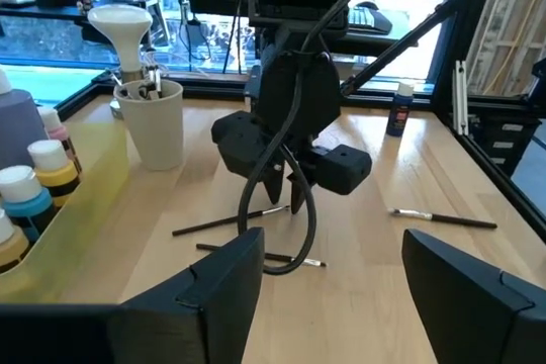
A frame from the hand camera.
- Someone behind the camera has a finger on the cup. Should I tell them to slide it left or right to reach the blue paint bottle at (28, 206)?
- Left.
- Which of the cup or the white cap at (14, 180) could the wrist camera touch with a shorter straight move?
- The white cap.
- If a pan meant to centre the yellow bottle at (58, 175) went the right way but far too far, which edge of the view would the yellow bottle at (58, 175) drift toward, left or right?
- Right.
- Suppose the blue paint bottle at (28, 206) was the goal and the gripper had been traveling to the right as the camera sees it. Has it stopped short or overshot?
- Overshot.
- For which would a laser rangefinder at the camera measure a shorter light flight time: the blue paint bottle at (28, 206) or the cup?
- The blue paint bottle.
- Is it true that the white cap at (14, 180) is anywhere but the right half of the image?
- Yes.
